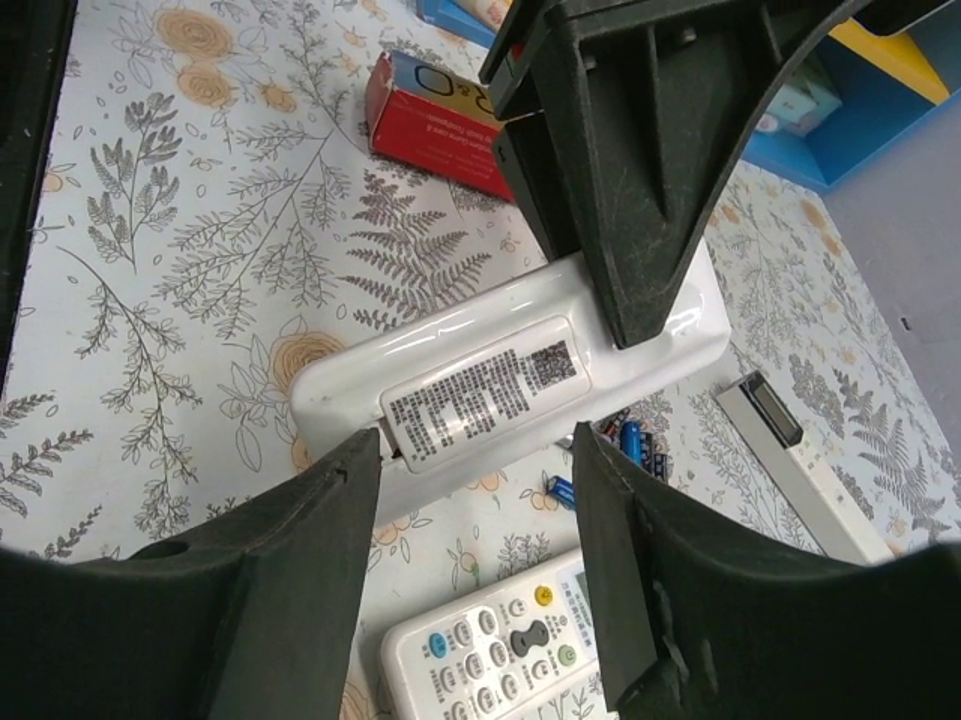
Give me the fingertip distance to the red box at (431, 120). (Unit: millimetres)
248 mm
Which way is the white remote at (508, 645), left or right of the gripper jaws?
Right
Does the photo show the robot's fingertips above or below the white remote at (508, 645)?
Above
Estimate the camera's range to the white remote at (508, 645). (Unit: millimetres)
233 mm
